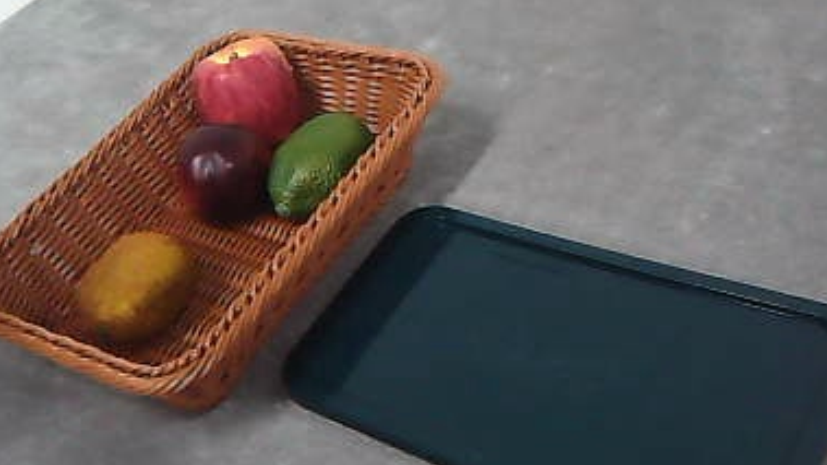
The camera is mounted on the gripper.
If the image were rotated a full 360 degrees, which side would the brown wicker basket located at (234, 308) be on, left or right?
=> left
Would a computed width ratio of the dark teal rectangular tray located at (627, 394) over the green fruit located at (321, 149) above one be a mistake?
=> no
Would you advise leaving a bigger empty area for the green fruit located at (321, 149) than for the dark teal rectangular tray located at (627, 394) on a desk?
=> no
